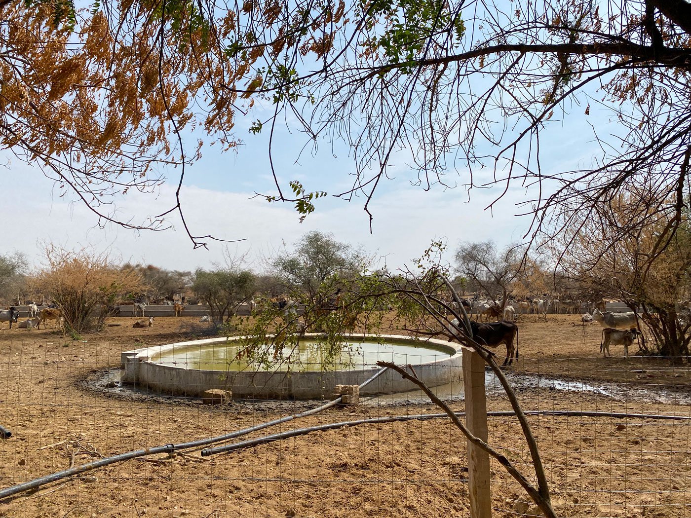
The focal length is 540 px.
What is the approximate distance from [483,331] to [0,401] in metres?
9.46

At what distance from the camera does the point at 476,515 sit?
3.34 metres

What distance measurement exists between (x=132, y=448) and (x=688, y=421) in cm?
679

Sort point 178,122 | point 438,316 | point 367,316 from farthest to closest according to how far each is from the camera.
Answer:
point 178,122, point 367,316, point 438,316

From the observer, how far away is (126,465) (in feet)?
17.9

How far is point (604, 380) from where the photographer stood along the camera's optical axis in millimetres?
10516

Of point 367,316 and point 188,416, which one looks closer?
point 367,316

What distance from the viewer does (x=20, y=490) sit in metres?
4.71

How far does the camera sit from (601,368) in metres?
12.0

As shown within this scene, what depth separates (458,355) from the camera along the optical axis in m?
11.8

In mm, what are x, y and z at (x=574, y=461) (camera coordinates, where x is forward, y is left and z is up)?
(5500, -2317, -2048)

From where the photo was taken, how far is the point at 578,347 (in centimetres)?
1653

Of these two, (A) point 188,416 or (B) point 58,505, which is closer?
(B) point 58,505

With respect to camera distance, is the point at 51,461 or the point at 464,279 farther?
the point at 464,279

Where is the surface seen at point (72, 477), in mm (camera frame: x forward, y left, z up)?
(5109, 2565, -2051)

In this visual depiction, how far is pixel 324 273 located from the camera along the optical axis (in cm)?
2381

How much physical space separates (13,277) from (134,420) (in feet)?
159

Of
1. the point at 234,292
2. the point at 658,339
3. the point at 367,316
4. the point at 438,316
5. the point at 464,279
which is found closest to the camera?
the point at 438,316

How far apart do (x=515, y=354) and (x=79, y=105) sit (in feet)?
42.1

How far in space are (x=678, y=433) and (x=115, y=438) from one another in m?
6.72

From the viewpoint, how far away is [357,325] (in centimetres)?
325

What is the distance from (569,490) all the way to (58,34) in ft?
18.4

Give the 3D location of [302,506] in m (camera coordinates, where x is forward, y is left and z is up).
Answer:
(4.50, 0.36, -2.05)
